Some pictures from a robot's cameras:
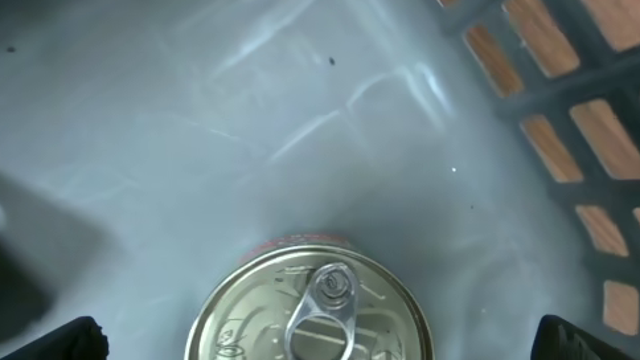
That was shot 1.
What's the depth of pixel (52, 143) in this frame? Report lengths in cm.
15.4 centimetres
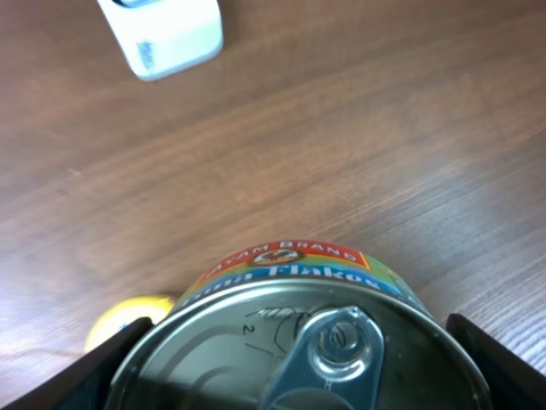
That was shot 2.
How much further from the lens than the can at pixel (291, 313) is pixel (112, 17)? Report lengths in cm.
22.0 centimetres
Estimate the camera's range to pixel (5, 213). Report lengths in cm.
31.9 centimetres
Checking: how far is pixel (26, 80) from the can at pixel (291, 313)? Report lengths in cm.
37.1 centimetres
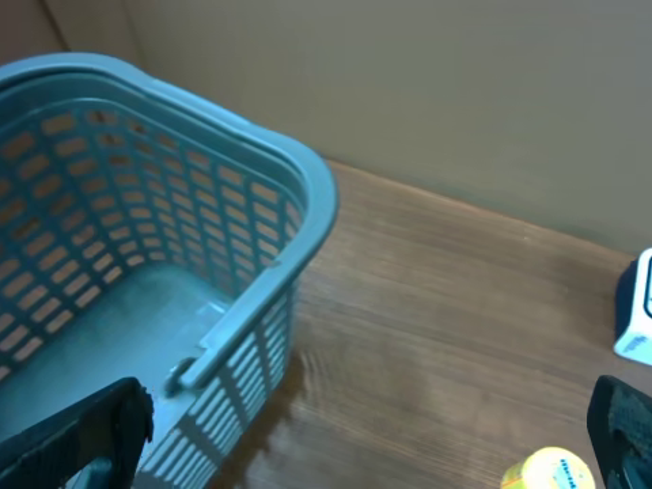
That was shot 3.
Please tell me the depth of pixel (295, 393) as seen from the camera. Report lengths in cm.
49.4 centimetres
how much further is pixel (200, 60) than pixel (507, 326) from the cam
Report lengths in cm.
15.2 centimetres
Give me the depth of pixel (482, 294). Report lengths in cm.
56.8 centimetres
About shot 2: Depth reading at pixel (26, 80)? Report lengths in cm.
34.4 centimetres
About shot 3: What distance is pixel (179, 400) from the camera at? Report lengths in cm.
21.7 centimetres
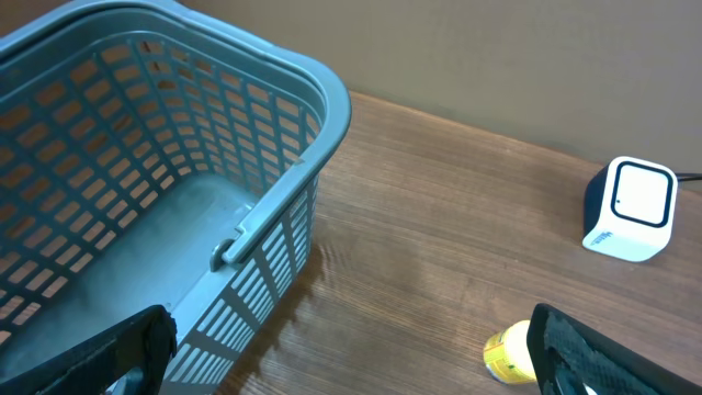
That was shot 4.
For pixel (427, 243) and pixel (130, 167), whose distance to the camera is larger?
pixel (427, 243)
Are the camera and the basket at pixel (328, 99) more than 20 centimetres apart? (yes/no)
yes
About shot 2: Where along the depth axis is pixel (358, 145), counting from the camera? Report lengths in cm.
37.2 centimetres
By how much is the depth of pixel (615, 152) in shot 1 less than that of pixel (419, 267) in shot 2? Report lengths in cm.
23.0 centimetres
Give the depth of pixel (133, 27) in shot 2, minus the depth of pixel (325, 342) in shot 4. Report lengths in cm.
-14.2 centimetres
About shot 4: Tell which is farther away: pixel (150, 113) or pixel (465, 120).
pixel (465, 120)
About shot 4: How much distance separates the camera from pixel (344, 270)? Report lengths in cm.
49.6 centimetres
